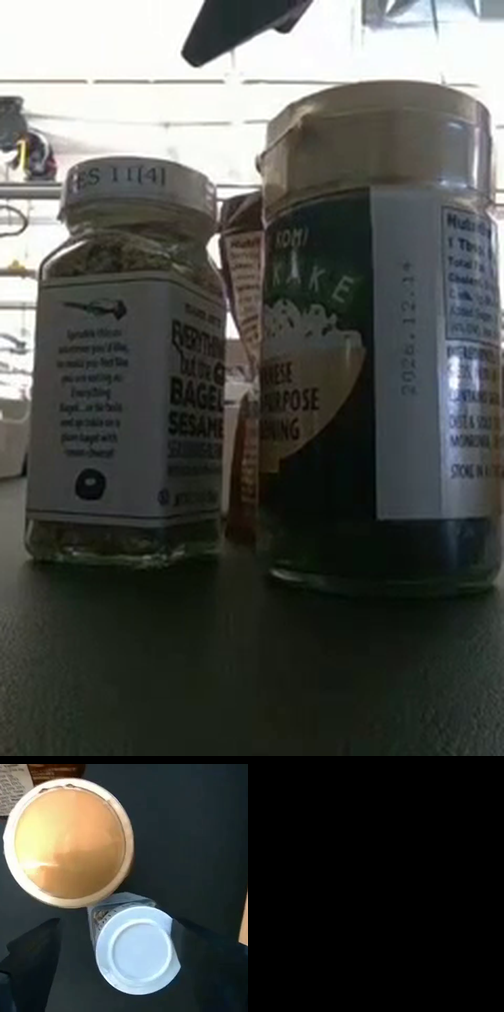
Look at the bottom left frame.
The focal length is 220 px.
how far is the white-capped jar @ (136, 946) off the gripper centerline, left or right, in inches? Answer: That's 0.4 inches right.
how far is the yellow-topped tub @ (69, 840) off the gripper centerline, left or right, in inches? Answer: That's 0.8 inches left.
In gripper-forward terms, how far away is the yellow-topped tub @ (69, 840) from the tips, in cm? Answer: Still 0.7 centimeters.
